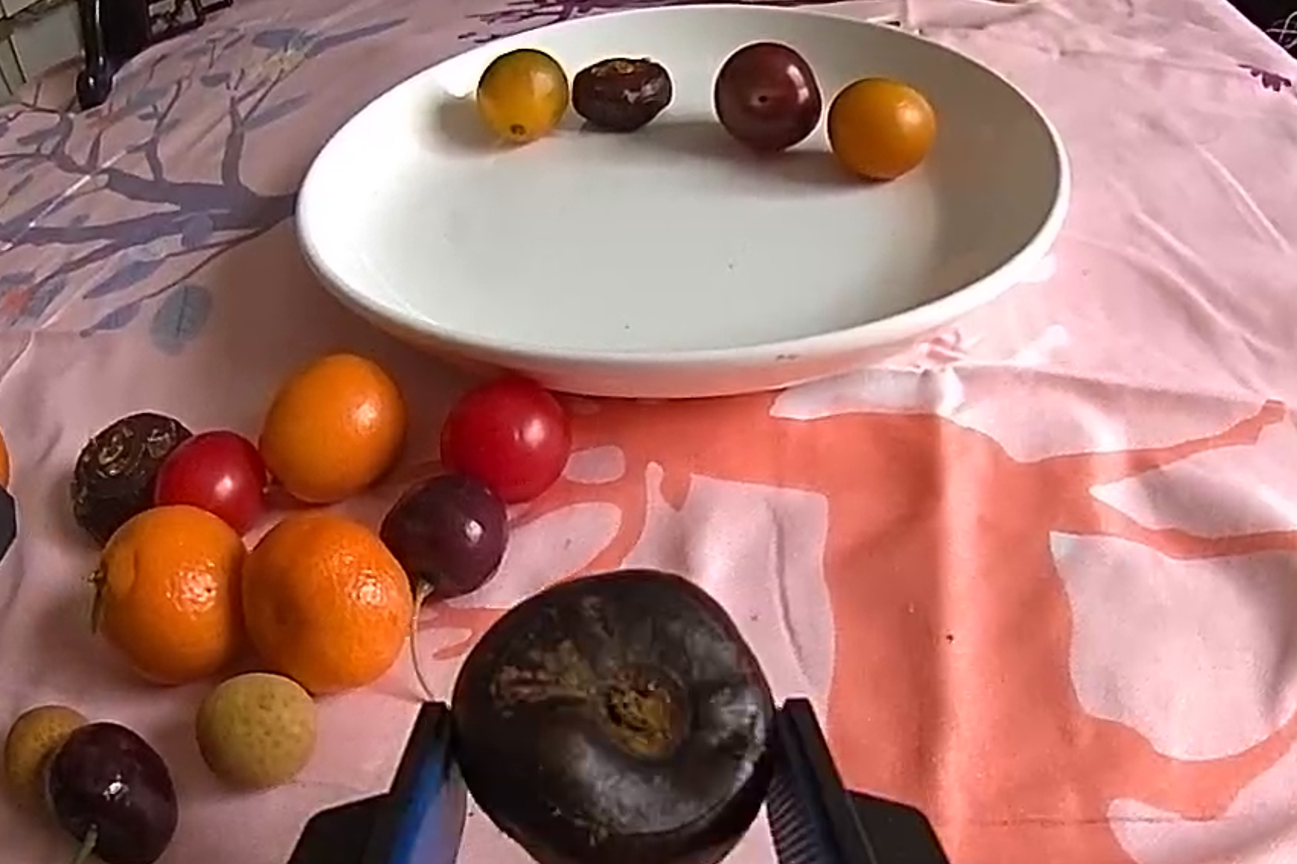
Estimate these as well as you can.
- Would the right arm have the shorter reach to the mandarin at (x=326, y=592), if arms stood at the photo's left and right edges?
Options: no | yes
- no
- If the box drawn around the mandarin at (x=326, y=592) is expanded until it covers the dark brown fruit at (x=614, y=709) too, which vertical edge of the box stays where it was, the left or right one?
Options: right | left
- left
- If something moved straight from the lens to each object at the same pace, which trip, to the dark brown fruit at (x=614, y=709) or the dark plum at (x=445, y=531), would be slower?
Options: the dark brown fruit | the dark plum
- the dark plum
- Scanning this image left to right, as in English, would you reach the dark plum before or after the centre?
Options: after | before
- before
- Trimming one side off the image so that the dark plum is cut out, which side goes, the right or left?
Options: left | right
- left
